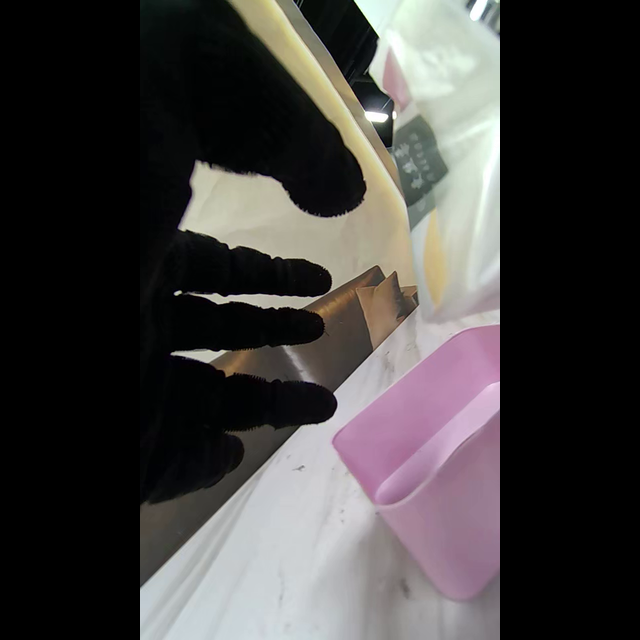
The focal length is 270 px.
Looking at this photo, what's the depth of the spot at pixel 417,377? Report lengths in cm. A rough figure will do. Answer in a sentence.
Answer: That's 25 cm.
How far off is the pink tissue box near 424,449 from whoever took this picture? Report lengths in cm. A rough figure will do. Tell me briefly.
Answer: Close to 23 cm.
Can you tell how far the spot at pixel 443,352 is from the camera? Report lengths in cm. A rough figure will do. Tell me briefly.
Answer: Approximately 25 cm.
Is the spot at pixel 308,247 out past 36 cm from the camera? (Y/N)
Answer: Y
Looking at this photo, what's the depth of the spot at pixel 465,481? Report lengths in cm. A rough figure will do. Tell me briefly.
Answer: Close to 12 cm.
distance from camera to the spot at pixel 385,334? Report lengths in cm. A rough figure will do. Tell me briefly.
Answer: 70 cm, roughly.
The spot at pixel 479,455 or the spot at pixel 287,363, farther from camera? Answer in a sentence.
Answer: The spot at pixel 287,363, it's more distant.
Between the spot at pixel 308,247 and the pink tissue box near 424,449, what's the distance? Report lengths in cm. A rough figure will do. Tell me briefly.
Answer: About 48 cm.
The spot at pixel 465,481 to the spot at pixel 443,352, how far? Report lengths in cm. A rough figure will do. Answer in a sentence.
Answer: The distance is about 15 cm.
